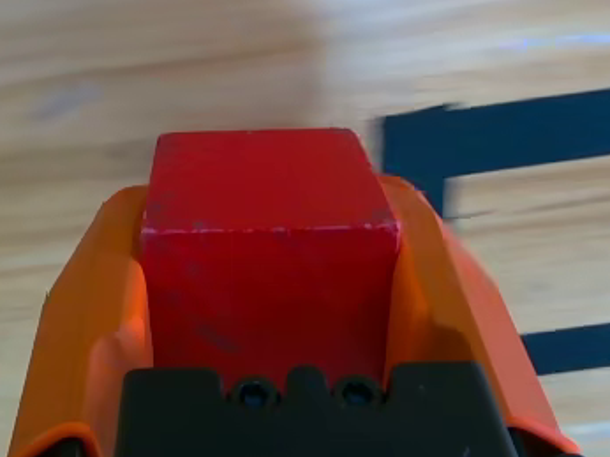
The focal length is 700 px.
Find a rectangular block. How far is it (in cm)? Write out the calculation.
Location: (270, 242)
Endpoints: (141, 261), (395, 255)
Size in the image = sqrt((395 - 141)^2 + (261 - 255)^2) = 254 px
Actual size: about 4.0 cm
Distance = focal length * actual size / size in the image = 700 * 4.0 / 254 = 11.0 cm
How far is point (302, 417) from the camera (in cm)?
7.4
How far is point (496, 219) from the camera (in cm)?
19.1
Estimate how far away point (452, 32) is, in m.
0.162
